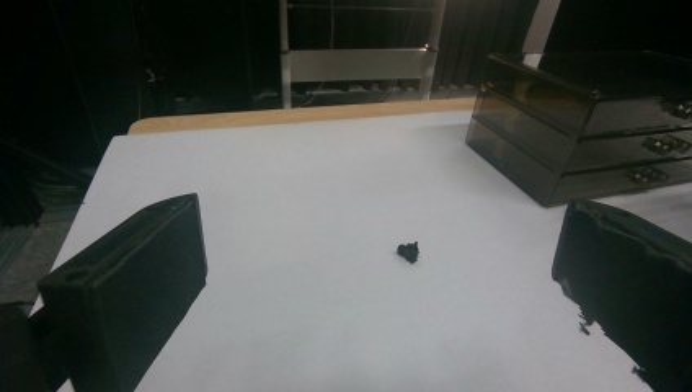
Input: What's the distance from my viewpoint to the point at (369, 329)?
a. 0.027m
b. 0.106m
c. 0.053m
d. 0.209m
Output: d
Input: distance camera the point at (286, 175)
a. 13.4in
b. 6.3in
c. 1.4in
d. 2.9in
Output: a
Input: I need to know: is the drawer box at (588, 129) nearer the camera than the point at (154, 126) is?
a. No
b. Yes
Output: b
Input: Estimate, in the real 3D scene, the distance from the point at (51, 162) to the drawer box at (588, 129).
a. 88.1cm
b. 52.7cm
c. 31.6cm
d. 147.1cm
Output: d
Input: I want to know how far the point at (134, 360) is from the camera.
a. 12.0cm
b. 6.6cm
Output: b
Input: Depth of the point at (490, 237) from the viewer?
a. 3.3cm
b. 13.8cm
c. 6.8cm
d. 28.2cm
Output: d
